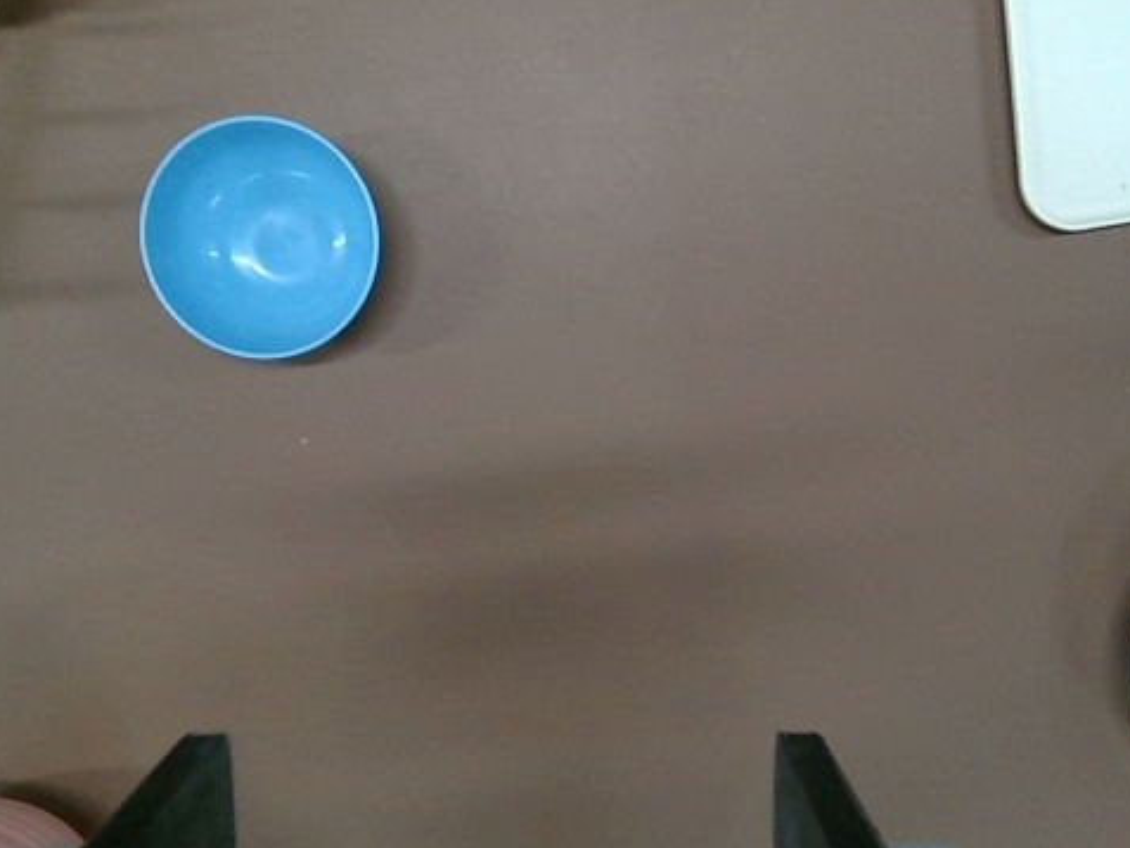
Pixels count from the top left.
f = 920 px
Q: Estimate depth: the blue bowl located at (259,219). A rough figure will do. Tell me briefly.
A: Along the camera's viewing axis, the blue bowl located at (259,219) is 22in out.
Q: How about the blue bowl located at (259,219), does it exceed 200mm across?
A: no
